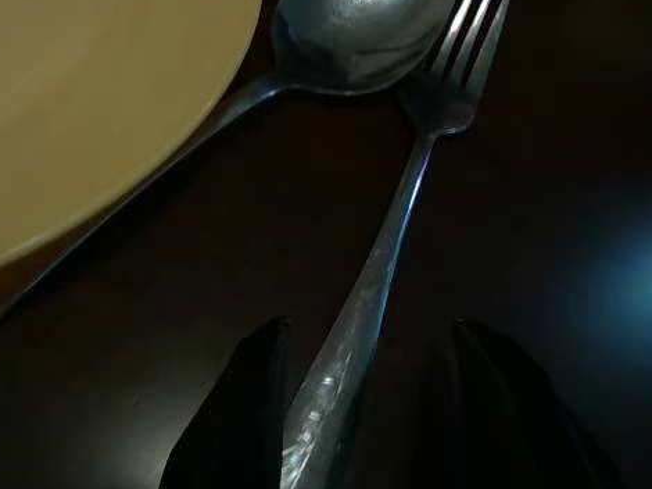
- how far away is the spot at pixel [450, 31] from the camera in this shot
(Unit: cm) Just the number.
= 13.9
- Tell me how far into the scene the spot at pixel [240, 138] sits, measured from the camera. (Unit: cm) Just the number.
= 11.5
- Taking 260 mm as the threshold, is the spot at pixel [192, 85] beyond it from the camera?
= no
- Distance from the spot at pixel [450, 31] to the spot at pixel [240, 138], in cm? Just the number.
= 6.1
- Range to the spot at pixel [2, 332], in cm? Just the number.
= 9.2
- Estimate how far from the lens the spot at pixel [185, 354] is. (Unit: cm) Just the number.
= 9.9
